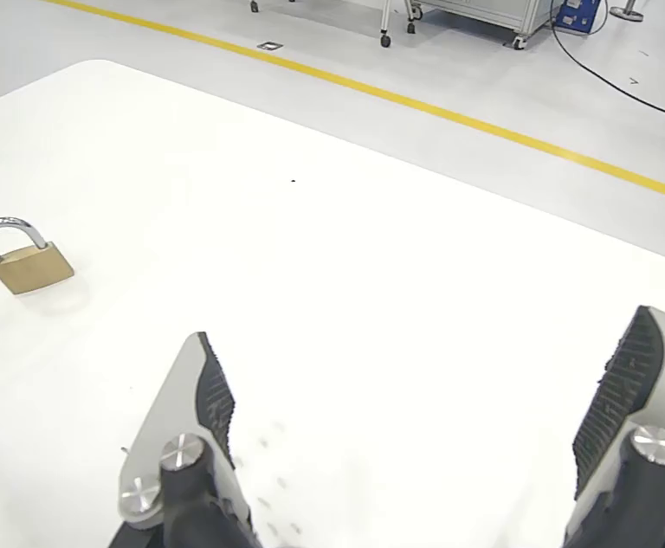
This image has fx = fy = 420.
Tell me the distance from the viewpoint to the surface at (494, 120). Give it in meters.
2.09
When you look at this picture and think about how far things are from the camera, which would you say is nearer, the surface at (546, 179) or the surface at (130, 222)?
surface at (130, 222)
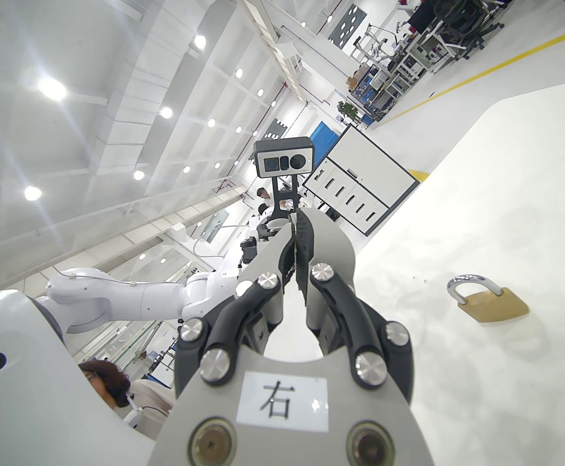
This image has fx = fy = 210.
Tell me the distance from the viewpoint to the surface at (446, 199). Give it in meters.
0.35
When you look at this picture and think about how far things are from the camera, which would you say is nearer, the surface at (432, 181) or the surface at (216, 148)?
surface at (432, 181)
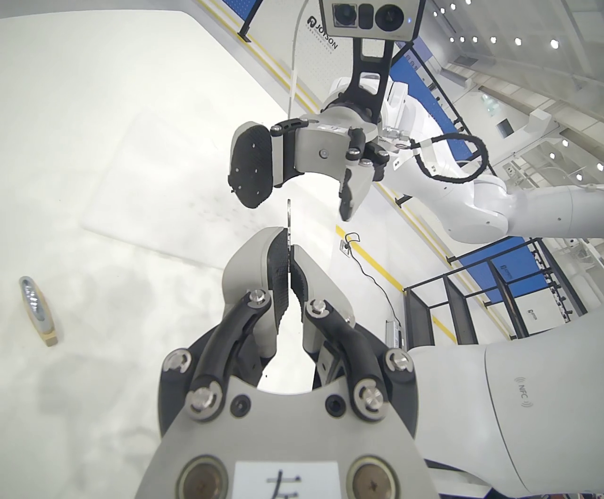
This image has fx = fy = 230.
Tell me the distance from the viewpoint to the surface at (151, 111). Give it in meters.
0.31
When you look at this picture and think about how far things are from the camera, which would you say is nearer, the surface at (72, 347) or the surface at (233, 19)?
surface at (72, 347)
